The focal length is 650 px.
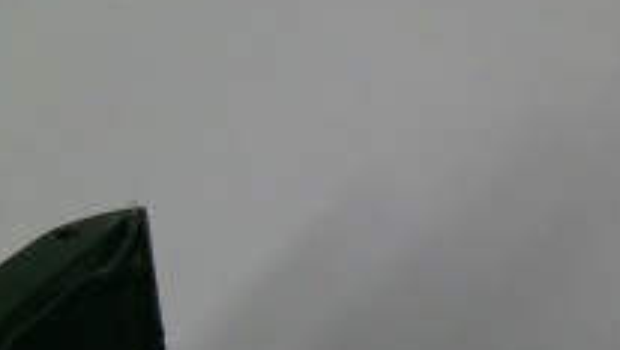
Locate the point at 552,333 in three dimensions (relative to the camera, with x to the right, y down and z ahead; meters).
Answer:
(0.057, 0.038, 0.145)

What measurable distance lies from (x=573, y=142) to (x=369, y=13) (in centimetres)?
7.7

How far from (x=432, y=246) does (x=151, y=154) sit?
0.090m

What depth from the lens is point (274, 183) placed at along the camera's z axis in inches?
7.35

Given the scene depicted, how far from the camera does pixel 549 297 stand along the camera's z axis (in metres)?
0.149

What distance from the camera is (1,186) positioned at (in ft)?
0.698

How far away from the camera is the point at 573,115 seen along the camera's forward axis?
0.169 m

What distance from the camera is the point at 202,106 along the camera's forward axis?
0.680 ft

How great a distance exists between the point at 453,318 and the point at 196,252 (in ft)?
0.237

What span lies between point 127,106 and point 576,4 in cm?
14.0

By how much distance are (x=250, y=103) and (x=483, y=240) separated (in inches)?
3.27

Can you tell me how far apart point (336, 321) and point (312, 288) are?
11 mm

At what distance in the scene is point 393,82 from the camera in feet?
0.629

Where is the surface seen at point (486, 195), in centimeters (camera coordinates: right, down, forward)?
(4.6, 0.5, 16.6)

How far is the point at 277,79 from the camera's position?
0.204m

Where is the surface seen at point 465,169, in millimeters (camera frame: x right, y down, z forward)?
(42, -2, 172)

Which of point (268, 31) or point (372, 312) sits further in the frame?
point (268, 31)

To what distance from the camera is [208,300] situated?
0.575 feet

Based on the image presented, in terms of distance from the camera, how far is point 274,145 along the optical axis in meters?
0.193

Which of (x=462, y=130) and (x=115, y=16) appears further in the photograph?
(x=115, y=16)

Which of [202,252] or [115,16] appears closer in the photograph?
[202,252]
